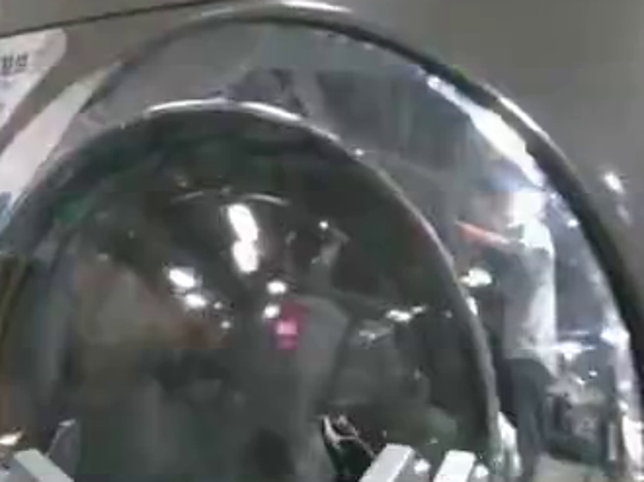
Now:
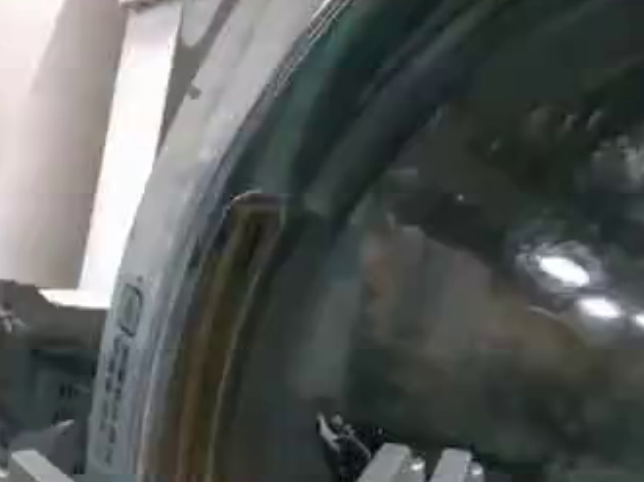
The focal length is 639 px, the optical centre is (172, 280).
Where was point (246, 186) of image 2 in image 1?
[7, 246]
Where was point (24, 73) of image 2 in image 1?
out of view
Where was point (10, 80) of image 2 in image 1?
out of view
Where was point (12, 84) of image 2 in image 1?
out of view
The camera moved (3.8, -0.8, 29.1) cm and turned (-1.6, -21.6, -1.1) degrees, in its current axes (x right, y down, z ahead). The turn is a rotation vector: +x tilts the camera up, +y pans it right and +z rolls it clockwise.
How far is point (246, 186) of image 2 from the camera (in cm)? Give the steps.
Same point in image 1: (7, 246)
Lens distortion: small
Corrected for the turn = (7, 246) rotated by (1.6, 21.6, 1.1) degrees = (253, 228)
Parallax in y = 228 - 186 = 42 px
Pixels from centre = 228 - 280 = -52 px
Depth = (focal length × move down - pixels from centre × move ahead) / parallax = (639 × (-0.8) - (-52) × 29.1) / 42 = (-511.2 - (-1513.2)) / 42 = 1002 / 42 = 23.9 cm
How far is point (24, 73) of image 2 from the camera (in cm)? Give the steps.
Same point in image 1: out of view, so can't triangulate
Depth ≈ 154.6 cm
